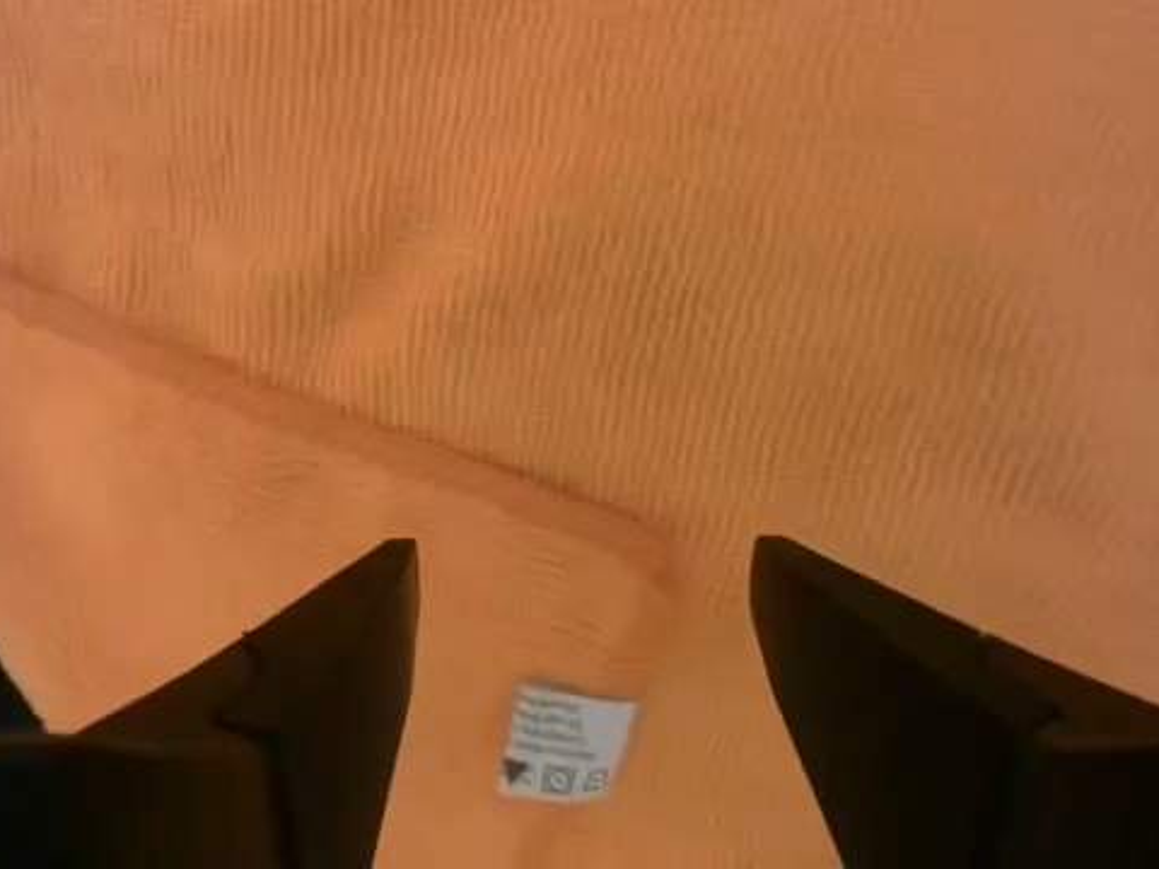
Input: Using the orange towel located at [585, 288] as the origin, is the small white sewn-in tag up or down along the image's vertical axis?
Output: Down.
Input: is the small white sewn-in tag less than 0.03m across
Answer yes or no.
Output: Yes.
